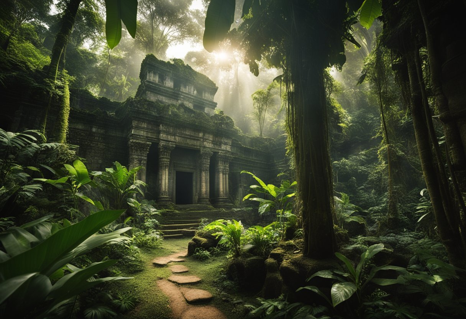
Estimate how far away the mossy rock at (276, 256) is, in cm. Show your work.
Edges: (270, 252), (283, 258)
Real size ≈ 21.6 cm
Size in the image = √((283 - 270)² + (258 - 252)²) = 14 px
Focal length ≈ 200 px
Distance = focal length × real size / size in the image = 200 × 21.6 / 14 = 308.6 cm
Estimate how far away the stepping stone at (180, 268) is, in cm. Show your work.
Edges: (169, 268), (188, 268)
Real size ≈ 35.0 cm
Size in the image = 188 - 169 = 19 px
Distance = focal length × real size / size in the image = 200 × 35.0 / 19 = 368.4 cm
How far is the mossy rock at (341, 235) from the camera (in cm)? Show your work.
Edges: (335, 224), (339, 248)
Real size ≈ 39.0 cm
Size in the image = √((339 - 335)² + (248 - 224)²) = 24 px
Distance = focal length × real size / size in the image = 200 × 39.0 / 24 = 325.0 cm
